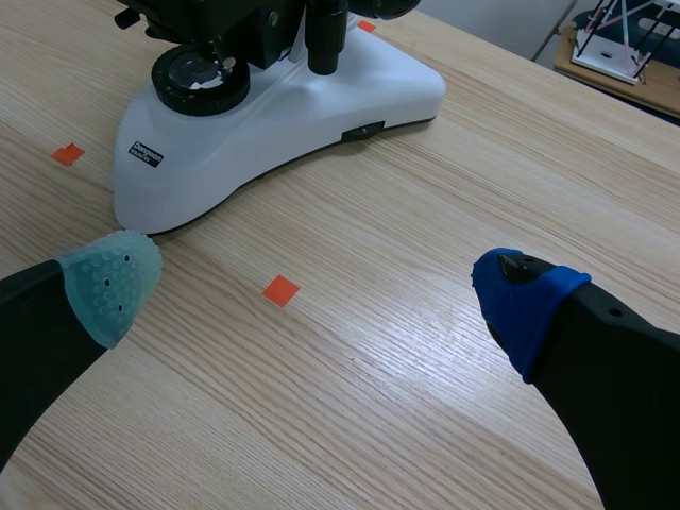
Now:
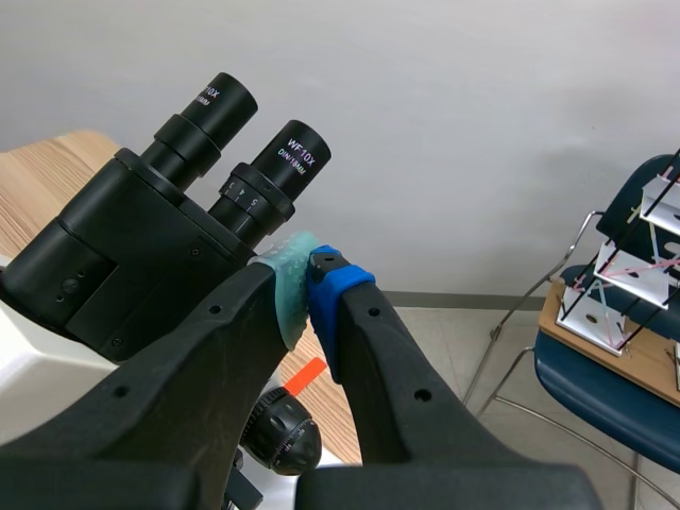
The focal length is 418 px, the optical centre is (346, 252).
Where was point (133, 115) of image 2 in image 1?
out of view
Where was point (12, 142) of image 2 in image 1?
out of view
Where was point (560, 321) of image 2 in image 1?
[576, 58]
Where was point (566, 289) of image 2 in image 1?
[578, 32]
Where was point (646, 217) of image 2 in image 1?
out of view
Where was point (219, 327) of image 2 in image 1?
on the gripper
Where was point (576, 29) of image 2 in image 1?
out of view
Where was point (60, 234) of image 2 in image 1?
out of view
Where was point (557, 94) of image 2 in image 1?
out of view
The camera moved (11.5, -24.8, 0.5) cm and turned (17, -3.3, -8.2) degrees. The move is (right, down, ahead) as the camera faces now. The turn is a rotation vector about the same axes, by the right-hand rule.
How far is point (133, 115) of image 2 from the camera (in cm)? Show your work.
Match in image 1: out of view, so can't triangulate
Estimated depth ≈ 102.3 cm
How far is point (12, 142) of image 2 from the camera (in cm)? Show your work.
Match in image 1: out of view, so can't triangulate
Estimated depth ≈ 106.3 cm
